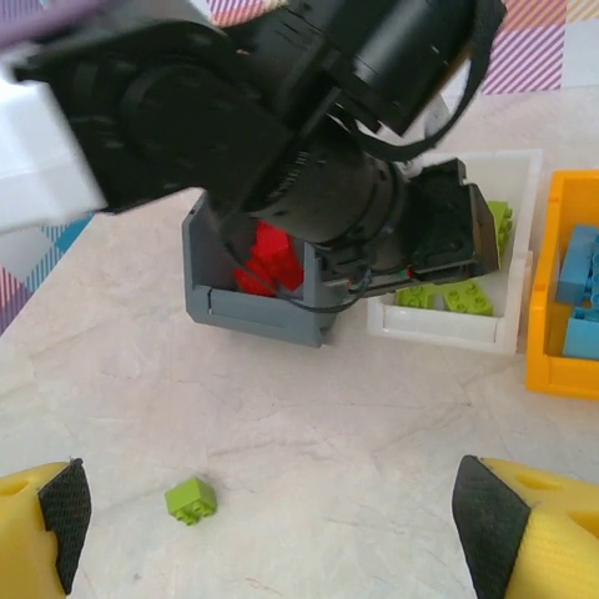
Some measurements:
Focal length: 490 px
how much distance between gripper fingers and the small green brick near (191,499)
The small green brick near (191,499) lies roughly 0.339 meters from the fingertips.
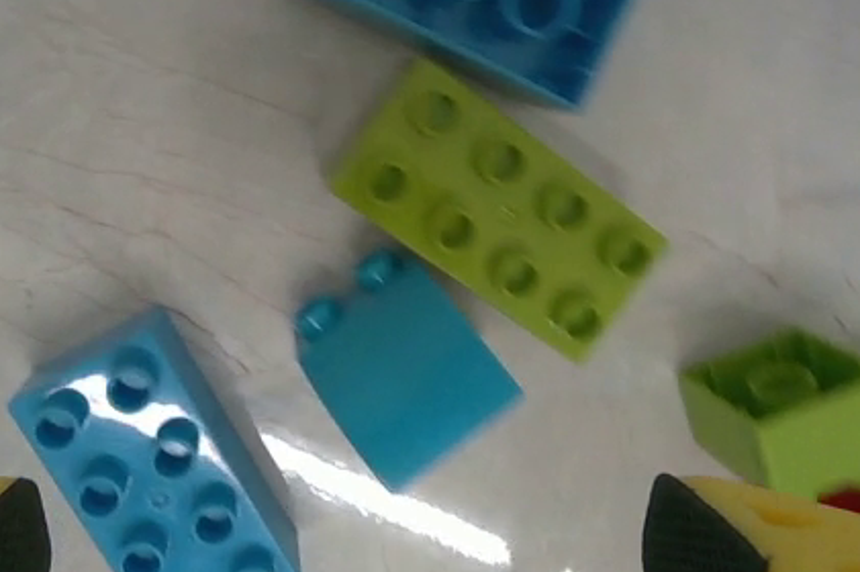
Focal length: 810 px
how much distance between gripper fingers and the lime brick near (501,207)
The lime brick near (501,207) lies roughly 0.079 meters from the fingertips.
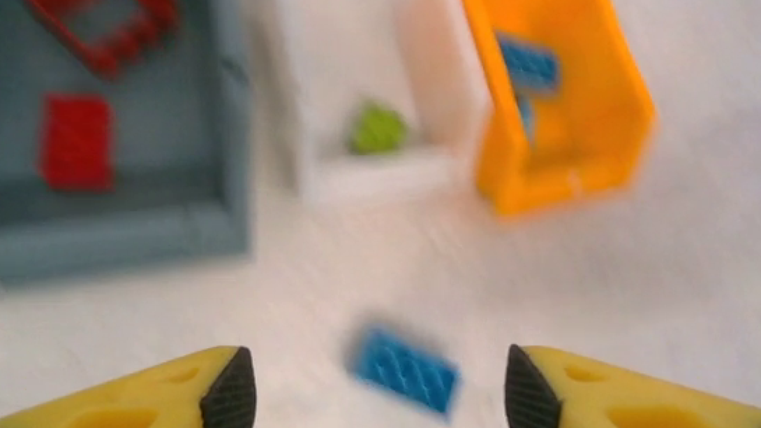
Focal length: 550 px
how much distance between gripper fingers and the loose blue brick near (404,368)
The loose blue brick near (404,368) lies roughly 0.257 meters from the fingertips.
